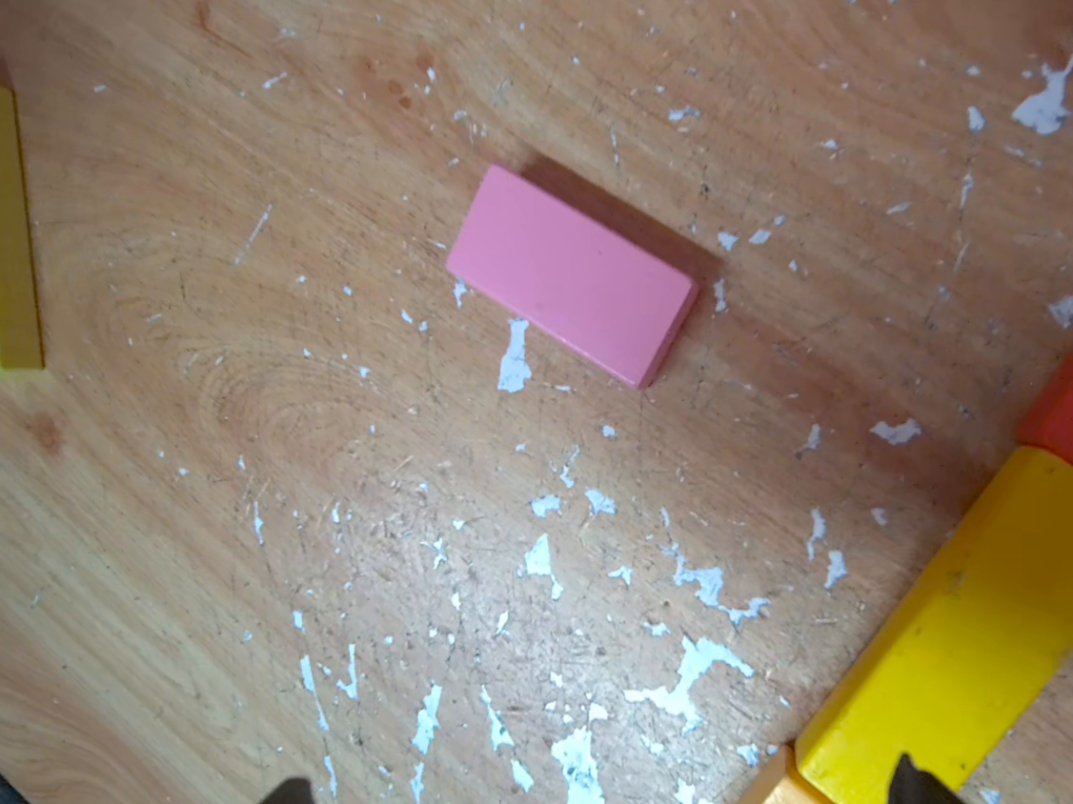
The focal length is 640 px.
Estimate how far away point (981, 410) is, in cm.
15.5
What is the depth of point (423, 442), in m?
0.190
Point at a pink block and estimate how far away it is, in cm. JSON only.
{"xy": [569, 272], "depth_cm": 16.0}
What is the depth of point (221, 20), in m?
0.197
